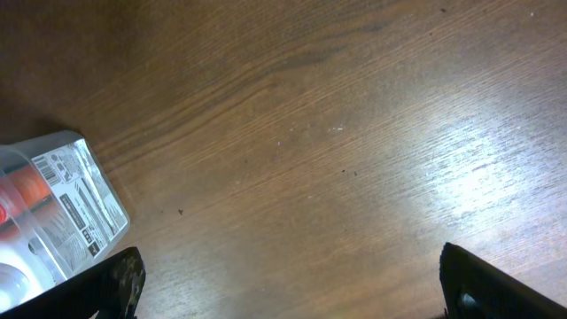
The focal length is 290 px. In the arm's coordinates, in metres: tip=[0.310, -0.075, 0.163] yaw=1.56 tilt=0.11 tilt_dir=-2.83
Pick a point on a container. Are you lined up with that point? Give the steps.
Container: at (64, 216)
Going straight down, the gripper lands at: (288, 135)
Error right in the picture ~ -0.163 m
Error up in the picture ~ -0.044 m
Picture right, in the arm's axes = (cos(yaw), sin(yaw)) = (cos(1.56), sin(1.56)) = (0.011, 1.000)
Picture up, in the arm's axes = (-sin(yaw), cos(yaw)) = (-1.000, 0.011)
Move = error right * picture right + error up * picture up = -0.163 * (0.011, 1.000) + (-0.044) * (-1.000, 0.011) = (0.042, -0.163) m
New position = tip + move = (0.310, -0.075) + (0.042, -0.163) = (0.352, -0.238) m
Length of the move = sqrt(0.042**2 + (-0.163)**2) = 0.168 m
Lined up (within 0.02 m)? 0.168 >= 0.02, so no
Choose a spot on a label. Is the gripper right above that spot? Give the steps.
Label: at (95, 215)
Going straight down, the gripper lands at: (288, 135)
Error right in the picture ~ -0.157 m
Error up in the picture ~ -0.057 m
Picture right, in the arm's axes = (cos(yaw), sin(yaw)) = (cos(1.56), sin(1.56)) = (0.011, 1.000)
Picture up, in the arm's axes = (-sin(yaw), cos(yaw)) = (-1.000, 0.011)
Move = error right * picture right + error up * picture up = -0.157 * (0.011, 1.000) + (-0.057) * (-1.000, 0.011) = (0.055, -0.158) m
New position = tip + move = (0.310, -0.075) + (0.055, -0.158) = (0.365, -0.233) m
Length of the move = sqrt(0.055**2 + (-0.158)**2) = 0.167 m
Lined up (within 0.02 m)? 0.167 >= 0.02, so no
